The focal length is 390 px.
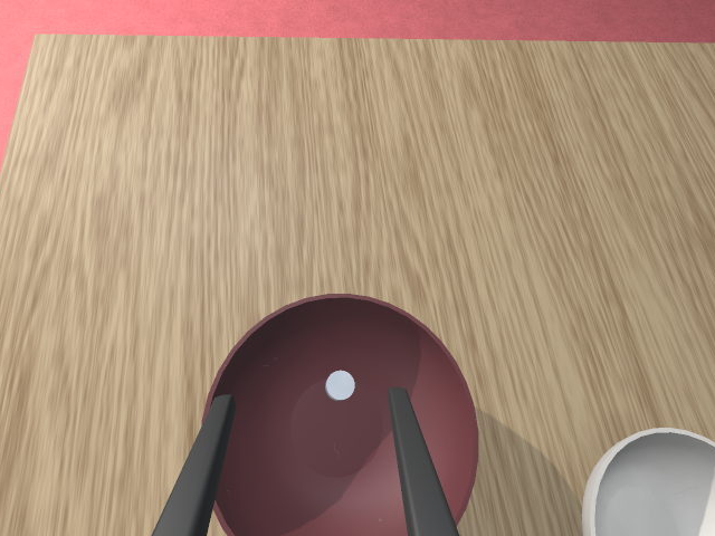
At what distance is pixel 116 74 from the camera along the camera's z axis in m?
0.38

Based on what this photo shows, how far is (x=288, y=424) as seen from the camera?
284mm

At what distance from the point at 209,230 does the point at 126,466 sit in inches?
7.32

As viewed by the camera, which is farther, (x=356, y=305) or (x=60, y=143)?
(x=60, y=143)

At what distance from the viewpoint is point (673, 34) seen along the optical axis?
1.72 meters

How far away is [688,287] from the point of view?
1.239 ft

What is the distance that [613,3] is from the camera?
1.75 meters

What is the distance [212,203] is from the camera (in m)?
0.35

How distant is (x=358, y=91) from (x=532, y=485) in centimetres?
39.0

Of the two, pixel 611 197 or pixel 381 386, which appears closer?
pixel 381 386

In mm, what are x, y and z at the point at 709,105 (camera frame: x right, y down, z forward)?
(409, -190, 474)

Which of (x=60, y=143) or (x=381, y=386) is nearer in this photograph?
(x=381, y=386)

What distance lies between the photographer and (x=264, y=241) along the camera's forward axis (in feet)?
1.11

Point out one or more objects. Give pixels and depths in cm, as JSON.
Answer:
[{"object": "cap", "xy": [340, 385], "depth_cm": 28.4}, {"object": "bowl", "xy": [325, 441], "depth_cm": 28.4}]

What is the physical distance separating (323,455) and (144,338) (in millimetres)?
161

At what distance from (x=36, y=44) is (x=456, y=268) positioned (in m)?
0.47

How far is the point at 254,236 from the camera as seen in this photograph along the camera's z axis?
340 mm

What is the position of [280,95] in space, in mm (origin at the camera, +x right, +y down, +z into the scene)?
(-79, -177, 401)
